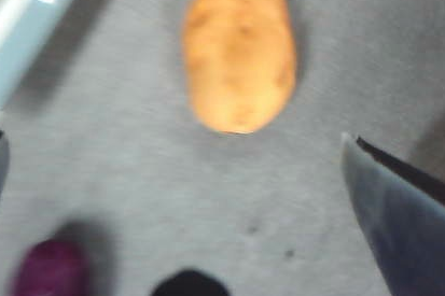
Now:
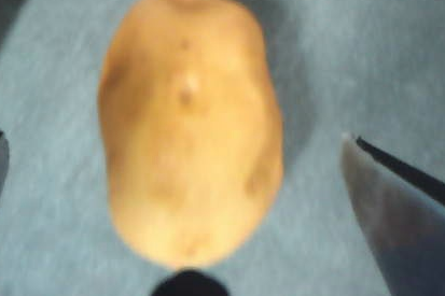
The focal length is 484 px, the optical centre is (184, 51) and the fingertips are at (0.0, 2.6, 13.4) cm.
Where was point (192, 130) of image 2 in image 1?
[247, 47]
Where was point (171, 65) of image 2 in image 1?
[238, 12]
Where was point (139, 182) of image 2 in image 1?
[214, 77]
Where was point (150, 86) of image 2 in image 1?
[225, 23]
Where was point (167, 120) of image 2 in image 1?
[234, 41]
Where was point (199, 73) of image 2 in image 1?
[253, 17]
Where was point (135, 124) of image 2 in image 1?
[215, 44]
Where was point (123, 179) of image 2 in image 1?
[204, 76]
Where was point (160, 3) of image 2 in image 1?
out of view
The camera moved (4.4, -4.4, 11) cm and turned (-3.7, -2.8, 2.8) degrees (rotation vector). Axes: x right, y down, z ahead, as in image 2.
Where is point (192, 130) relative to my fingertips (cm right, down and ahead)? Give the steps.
Same point in image 1: (247, 47)
Lens distortion: small
With the camera's turn undone = (247, 47) rotated by (3.7, 2.8, -2.8) degrees = (270, 12)
Parallax in y = 12 - 130 = -118 px
Pixels from centre = 12 - 51 = -39 px
Depth = (focal length · move down - pixels from centre · move ahead) / parallax = (484 · (-4.4) - (-39) · 11) / (-118) = (-2129.6 - (-429)) / (-118) = -1700.6 / (-118) = 14.4 cm
Right of the camera = (x - centre x) · depth / focal length = (192 - 184) · 14.4 / 484 = 0.2 cm
Down from the camera = (y - centre y) · depth / focal length = (130 - 51) · 14.4 / 484 = 2.4 cm
From the fingertips = (right, down, depth) - fingertips = (0.2, 2.4, 14.4) - (0.0, 2.6, 13.4) = (0.2, -0.2, 1.0) cm
Between the fingers? maybe
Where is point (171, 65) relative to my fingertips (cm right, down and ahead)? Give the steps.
Same point in image 1: (238, 12)
Lens distortion: small
With the camera's turn undone = (238, 12) rotated by (3.7, 2.8, -2.8) degrees = (260, -23)
Parallax in x = 260 - 171 = 89 px
Pixels from centre = 260 - 184 = 76 px
Depth = (focal length · move right - pixels from centre · move ahead) / parallax = (484 · 4.4 - 76 · 11) / 89 = (2129.6 - 836) / 89 = 1293.6 / 89 = 14.5 cm
Right of the camera = (x - centre x) · depth / focal length = (171 - 184) · 14.5 / 484 = -0.4 cm
Down from the camera = (y - centre y) · depth / focal length = (65 - 51) · 14.5 / 484 = 0.4 cm
From the fingertips = (right, down, depth) - fingertips = (-0.4, 0.4, 14.5) - (0.0, 2.6, 13.4) = (-0.4, -2.2, 1.1) cm
Between the fingers? no
